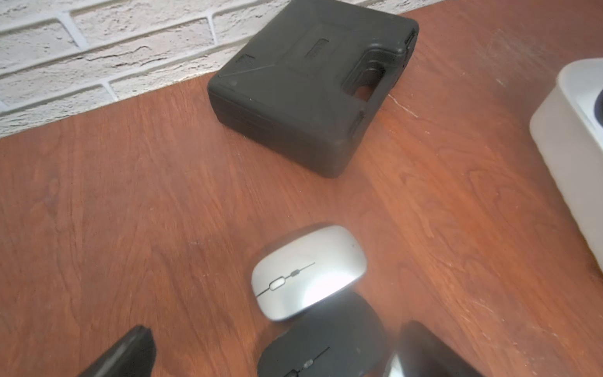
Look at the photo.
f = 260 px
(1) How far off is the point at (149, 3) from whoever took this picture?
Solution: Looking through the camera, the point at (149, 3) is about 33.5 centimetres away.
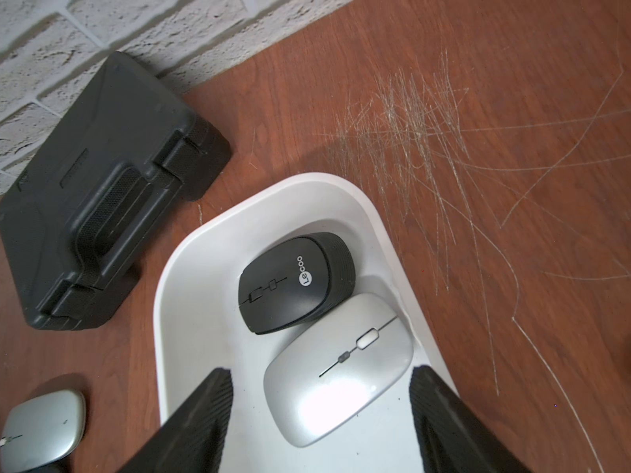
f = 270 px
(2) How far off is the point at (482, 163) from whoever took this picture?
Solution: Looking through the camera, the point at (482, 163) is about 19.5 centimetres away.
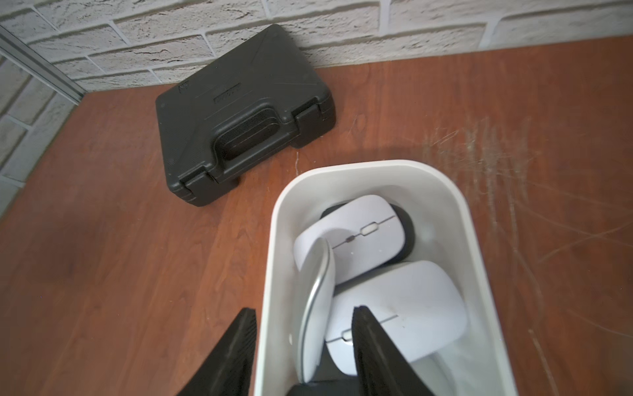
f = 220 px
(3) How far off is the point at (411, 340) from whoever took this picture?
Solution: Looking through the camera, the point at (411, 340) is about 16.0 centimetres away.
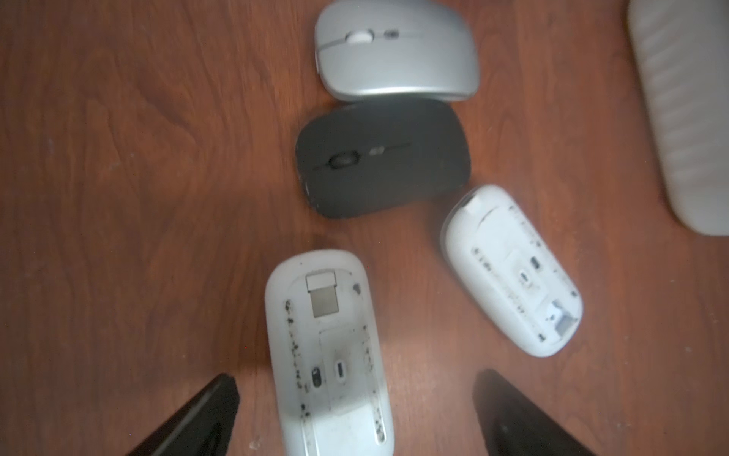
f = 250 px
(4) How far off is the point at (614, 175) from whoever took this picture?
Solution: Looking through the camera, the point at (614, 175) is about 21.5 centimetres away.
